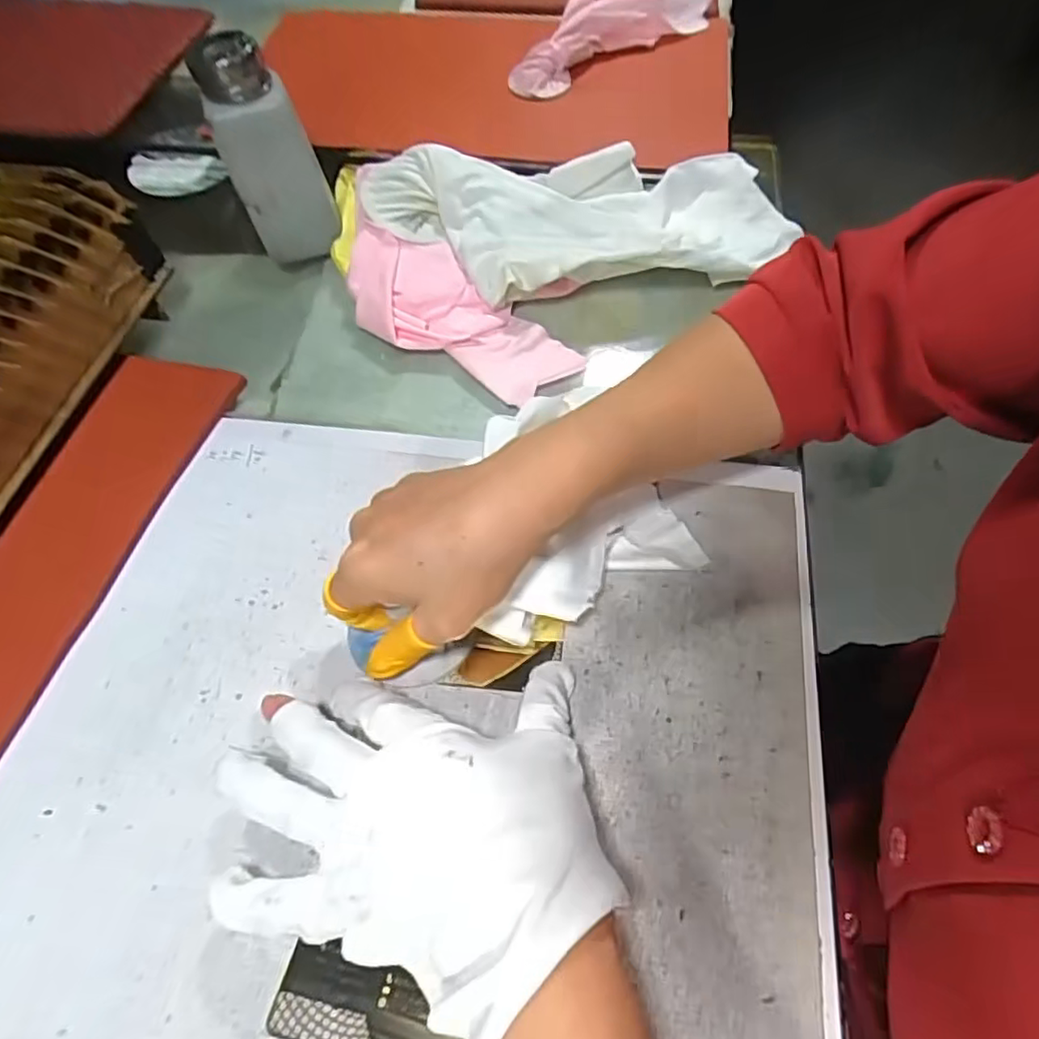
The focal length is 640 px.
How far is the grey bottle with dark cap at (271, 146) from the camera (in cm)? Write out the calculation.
Edge pixels: (211, 34), (317, 259)
True size ~ 16.0 cm
Size in pixels = sqrt((317 - 211)**2 + (259 - 34)**2) = 249 px
Distance = focal length * true size / size in pixels = 640 * 16.0 / 249 = 41.1 cm
